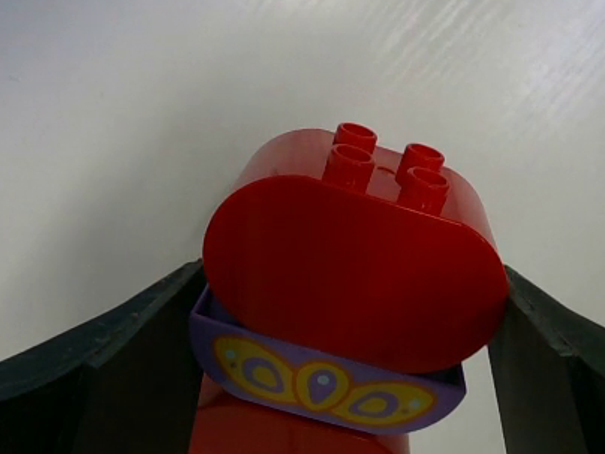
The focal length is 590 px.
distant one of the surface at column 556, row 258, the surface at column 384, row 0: the surface at column 556, row 258
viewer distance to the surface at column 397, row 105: 0.19 metres
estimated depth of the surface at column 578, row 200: 0.20 metres
